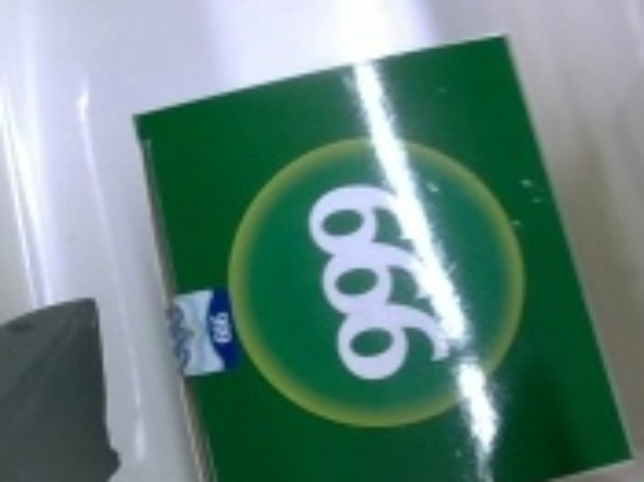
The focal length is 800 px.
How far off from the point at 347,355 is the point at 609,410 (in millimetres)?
47

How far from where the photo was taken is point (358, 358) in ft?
0.47

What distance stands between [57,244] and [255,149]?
0.10m

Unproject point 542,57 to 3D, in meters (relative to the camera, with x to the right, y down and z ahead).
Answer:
(0.064, -0.053, 0.237)

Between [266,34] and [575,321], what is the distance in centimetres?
14.3

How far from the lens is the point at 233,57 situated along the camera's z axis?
245 millimetres

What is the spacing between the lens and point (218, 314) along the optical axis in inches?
5.78

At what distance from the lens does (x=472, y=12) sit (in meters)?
0.24

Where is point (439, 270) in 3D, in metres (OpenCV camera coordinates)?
(0.022, 0.006, 0.146)

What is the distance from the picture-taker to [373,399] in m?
0.14

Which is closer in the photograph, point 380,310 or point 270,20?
point 380,310

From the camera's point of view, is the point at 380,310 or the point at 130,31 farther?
the point at 130,31

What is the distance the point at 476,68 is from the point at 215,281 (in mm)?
64

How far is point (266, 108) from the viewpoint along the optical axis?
156 mm

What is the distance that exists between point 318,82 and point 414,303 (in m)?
0.05

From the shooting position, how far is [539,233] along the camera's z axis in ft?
0.48

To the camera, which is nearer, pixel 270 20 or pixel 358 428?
pixel 358 428

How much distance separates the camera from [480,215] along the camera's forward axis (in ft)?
0.49

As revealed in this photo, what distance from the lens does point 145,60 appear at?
24.6 centimetres

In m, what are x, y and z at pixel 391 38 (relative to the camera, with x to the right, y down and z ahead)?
(0.021, -0.060, 0.244)

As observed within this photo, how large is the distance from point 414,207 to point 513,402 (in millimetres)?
40
